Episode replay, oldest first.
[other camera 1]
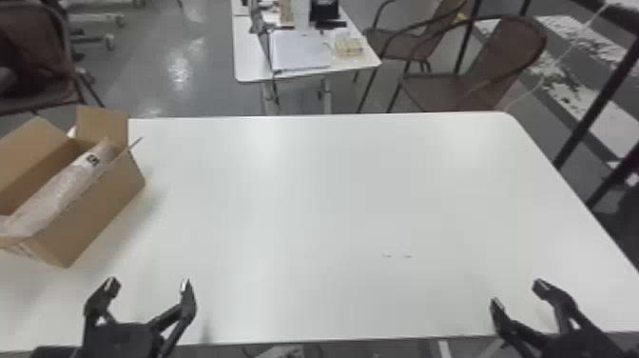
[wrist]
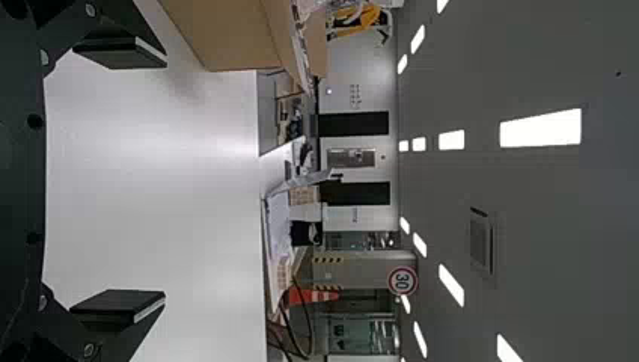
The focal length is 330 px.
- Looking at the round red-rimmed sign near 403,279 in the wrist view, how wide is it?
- 0.46m
